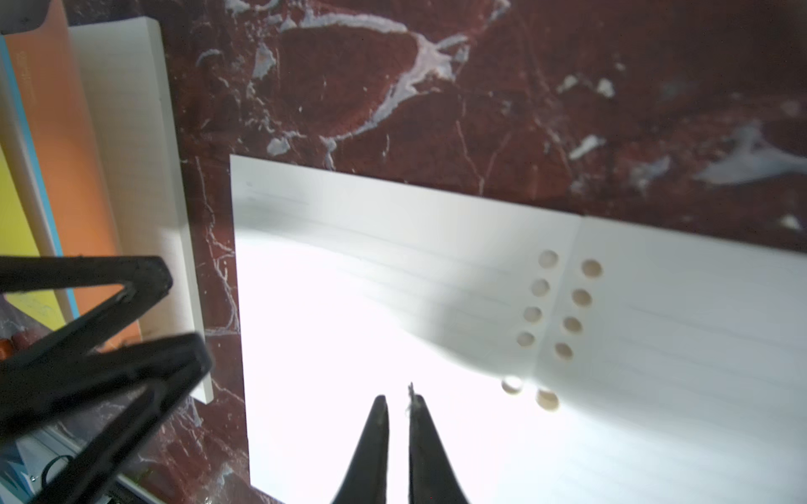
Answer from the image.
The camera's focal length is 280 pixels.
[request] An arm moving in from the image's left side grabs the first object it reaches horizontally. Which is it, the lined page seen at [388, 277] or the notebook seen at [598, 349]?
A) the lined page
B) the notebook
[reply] A
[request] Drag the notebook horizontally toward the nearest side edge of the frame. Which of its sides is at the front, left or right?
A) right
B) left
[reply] A
